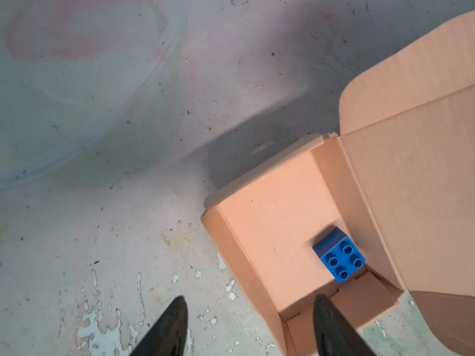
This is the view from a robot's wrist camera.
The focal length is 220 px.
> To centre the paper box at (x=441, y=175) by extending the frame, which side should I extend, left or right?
right
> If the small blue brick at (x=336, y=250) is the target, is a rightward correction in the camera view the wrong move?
no
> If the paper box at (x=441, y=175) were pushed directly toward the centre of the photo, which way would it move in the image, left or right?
left
